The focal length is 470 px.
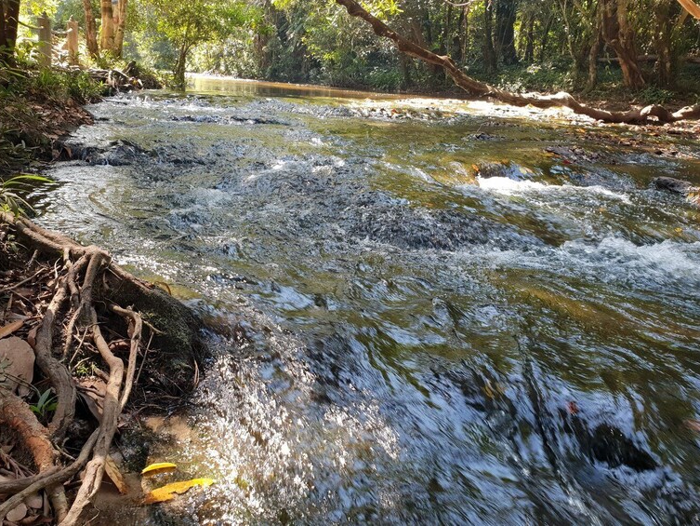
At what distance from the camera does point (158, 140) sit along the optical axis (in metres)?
8.39

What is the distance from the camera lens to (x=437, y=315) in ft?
12.2

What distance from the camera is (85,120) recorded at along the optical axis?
29.6ft

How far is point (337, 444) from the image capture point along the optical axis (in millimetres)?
2342

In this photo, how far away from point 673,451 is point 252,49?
46772 millimetres

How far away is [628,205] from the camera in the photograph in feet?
22.4

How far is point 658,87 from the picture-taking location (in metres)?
19.1

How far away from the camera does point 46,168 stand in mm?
6399

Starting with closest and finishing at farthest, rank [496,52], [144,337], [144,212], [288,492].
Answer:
[288,492], [144,337], [144,212], [496,52]

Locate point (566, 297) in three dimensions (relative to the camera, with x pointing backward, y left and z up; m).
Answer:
(-4.17, -1.91, -0.30)

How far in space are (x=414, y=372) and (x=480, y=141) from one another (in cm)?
864

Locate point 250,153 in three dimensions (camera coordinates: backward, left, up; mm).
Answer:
(-8269, 1733, 1912)

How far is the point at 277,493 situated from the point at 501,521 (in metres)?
1.00

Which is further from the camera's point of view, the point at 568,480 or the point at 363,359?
the point at 363,359

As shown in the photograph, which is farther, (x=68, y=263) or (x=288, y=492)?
(x=68, y=263)

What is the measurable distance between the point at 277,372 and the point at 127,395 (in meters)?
0.83

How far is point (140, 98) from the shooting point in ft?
46.6

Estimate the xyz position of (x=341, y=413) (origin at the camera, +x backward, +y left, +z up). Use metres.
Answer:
(-2.56, 0.04, -0.81)

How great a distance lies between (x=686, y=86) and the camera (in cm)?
1883

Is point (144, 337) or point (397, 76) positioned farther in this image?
point (397, 76)

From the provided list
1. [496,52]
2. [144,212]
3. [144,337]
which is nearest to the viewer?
[144,337]

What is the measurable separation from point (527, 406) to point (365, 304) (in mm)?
1431

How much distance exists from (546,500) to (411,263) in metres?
2.71
